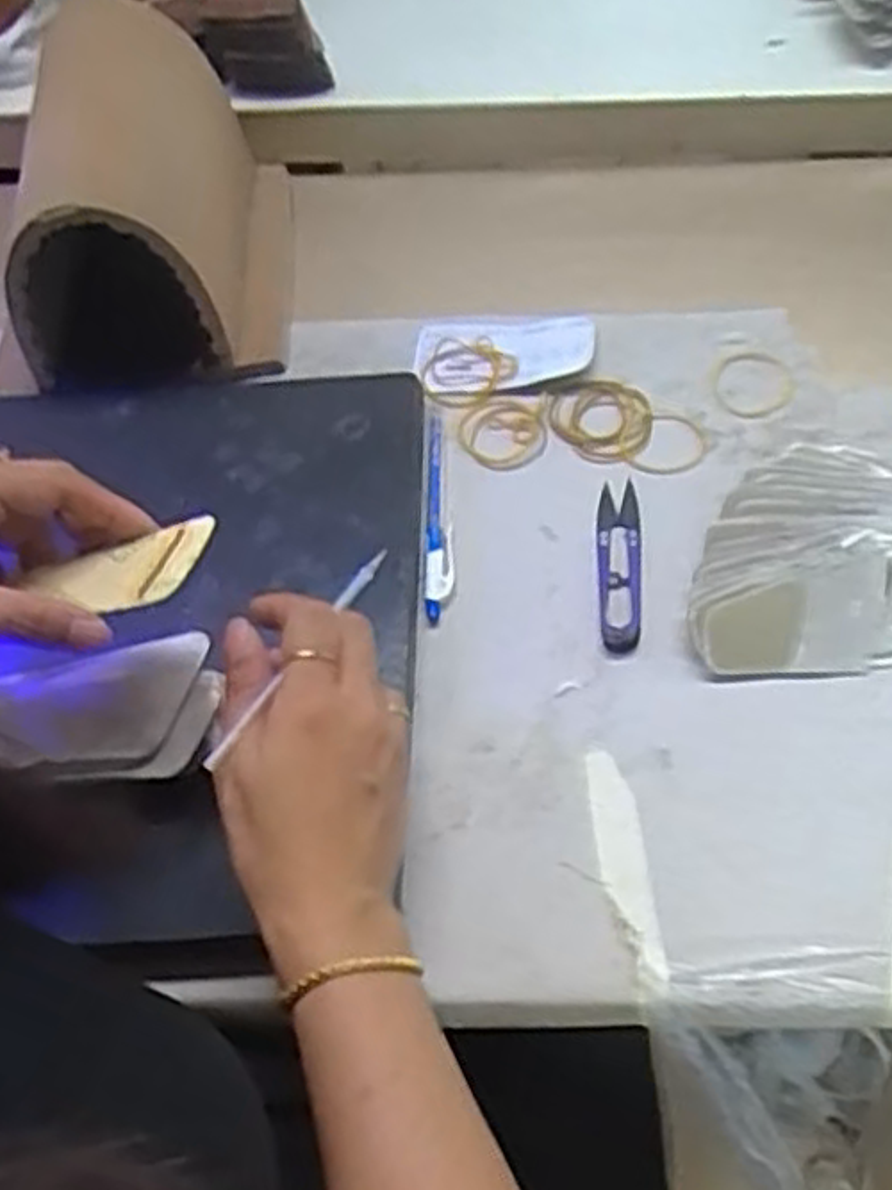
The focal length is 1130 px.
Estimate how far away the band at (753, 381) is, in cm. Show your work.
Edge pixels: (710, 385), (794, 385)
Actual span across the view ≈ 4.6 cm
Span in the image = 794 - 710 = 84 px
Distance = focal length * actual span / span in the image = 1130 * 4.6 / 84 = 61.9 cm
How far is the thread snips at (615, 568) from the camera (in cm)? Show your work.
Edge pixels: (607, 483), (614, 657)
Actual span across the view ≈ 8.6 cm
Span in the image = sqrt((614 - 607)^2 + (657 - 483)^2) = 174 px
Distance = focal length * actual span / span in the image = 1130 * 8.6 / 174 = 55.9 cm
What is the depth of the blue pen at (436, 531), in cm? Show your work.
Edge pixels: (437, 412), (436, 626)
Actual span across the view ≈ 11.1 cm
Span in the image = sqrt((437 - 436)^2 + (626 - 412)^2) = 214 px
Distance = focal length * actual span / span in the image = 1130 * 11.1 / 214 = 58.6 cm
